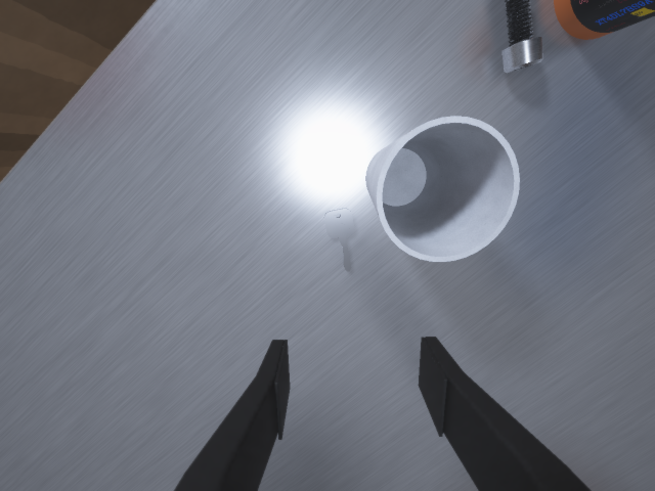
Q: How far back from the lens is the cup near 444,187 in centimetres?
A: Approx. 23.4 cm
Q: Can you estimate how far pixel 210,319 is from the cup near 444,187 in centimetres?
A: Approx. 23.0 cm
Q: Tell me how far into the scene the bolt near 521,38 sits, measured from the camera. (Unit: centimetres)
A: Approx. 22.6 cm
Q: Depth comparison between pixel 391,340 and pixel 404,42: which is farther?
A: Pixel 391,340
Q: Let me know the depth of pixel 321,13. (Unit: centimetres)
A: Approx. 23.0 cm
